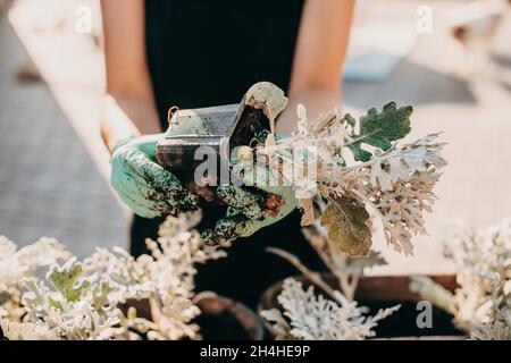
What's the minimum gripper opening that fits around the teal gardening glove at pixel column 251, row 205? From the image, the width of the teal gardening glove at pixel column 251, row 205 is estimated at 11.1 cm.
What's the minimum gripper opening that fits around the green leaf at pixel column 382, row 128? From the image, the width of the green leaf at pixel column 382, row 128 is estimated at 4.6 cm.
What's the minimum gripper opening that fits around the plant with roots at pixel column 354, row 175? From the image, the width of the plant with roots at pixel column 354, row 175 is estimated at 15.0 cm.
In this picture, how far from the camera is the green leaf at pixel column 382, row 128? The distance from the camera to the green leaf at pixel column 382, row 128 is 118.4 cm.
